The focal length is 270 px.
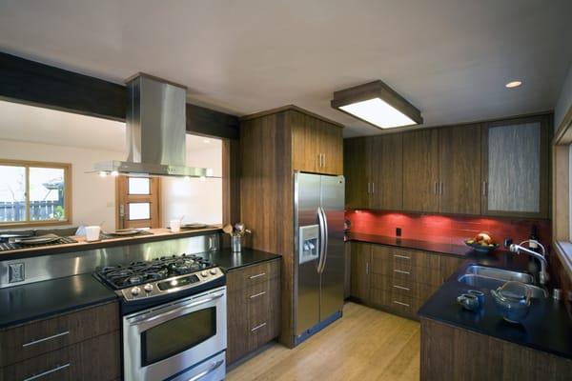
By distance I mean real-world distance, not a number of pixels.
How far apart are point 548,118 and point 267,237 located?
3093 mm

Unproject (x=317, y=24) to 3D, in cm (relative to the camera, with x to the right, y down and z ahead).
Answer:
(16, -81, 134)

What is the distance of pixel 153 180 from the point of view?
7.32 m

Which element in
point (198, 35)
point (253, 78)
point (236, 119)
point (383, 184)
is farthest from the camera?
point (383, 184)

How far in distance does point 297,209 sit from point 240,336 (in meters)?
1.26

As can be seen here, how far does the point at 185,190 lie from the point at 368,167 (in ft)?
14.3

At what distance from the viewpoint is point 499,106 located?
260 centimetres

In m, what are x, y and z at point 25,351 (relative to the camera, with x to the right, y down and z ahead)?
(-1.33, 0.82, 1.39)

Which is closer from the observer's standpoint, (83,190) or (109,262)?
(109,262)

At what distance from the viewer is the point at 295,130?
9.02ft

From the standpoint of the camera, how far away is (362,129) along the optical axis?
3588 mm

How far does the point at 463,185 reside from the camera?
10.5ft

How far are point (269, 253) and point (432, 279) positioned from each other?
6.26 feet

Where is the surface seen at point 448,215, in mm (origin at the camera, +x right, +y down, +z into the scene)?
(2123, 330, 3572)

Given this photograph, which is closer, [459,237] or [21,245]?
[21,245]

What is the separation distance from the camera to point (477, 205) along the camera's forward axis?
3.13 meters

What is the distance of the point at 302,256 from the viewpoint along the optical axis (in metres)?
2.82

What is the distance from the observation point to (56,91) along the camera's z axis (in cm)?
188

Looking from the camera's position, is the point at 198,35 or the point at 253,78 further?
the point at 253,78

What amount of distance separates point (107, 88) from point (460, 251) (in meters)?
3.83

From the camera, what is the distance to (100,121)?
3633 mm

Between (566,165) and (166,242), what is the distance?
3.62m

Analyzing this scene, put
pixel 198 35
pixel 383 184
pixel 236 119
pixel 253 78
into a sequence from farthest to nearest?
pixel 383 184 > pixel 236 119 > pixel 253 78 > pixel 198 35
